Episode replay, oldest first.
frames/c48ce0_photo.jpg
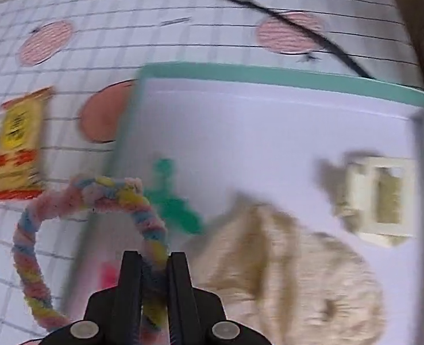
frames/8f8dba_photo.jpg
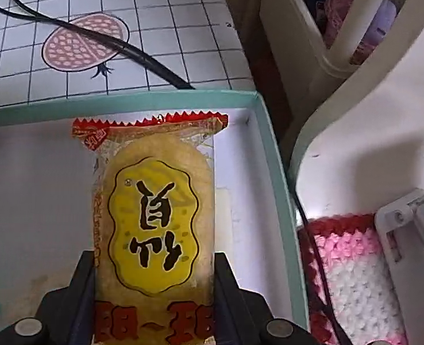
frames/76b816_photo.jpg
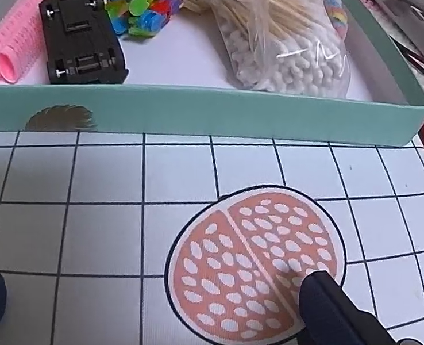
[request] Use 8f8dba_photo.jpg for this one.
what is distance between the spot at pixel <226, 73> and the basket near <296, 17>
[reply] 10.1 centimetres
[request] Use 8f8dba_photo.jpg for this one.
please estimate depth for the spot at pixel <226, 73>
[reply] 25.7 centimetres
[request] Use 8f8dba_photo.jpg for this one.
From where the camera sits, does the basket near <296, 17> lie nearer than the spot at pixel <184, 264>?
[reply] no
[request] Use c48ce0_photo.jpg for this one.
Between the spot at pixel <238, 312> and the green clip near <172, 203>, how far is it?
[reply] 8.1 centimetres
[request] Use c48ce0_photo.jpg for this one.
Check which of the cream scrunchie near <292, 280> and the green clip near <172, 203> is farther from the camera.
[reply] the green clip
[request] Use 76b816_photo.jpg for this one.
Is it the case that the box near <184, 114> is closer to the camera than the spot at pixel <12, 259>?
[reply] no
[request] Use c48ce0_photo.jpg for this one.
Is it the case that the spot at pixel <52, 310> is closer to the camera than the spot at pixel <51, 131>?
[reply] yes
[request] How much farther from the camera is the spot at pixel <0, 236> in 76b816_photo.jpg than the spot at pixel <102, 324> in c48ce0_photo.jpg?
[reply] 3.4 centimetres
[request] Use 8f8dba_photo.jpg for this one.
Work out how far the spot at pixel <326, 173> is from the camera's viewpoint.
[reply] 22.3 centimetres
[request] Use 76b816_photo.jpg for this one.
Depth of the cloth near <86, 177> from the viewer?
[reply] 13.6 centimetres
